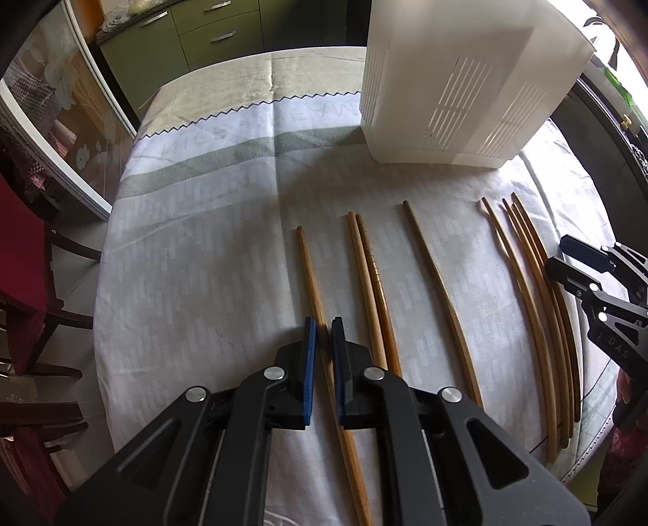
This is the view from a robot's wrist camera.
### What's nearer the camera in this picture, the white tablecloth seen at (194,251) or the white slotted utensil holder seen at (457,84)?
white slotted utensil holder

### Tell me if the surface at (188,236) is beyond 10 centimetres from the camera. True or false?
True

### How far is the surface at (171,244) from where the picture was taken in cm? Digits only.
14.4

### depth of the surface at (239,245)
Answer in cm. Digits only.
14.5

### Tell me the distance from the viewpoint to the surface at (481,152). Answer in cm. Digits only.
15.0

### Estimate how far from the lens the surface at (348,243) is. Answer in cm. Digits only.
14.6

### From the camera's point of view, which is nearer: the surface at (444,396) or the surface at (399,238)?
surface at (444,396)

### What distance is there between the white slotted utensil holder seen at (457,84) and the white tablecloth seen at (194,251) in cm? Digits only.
18.5

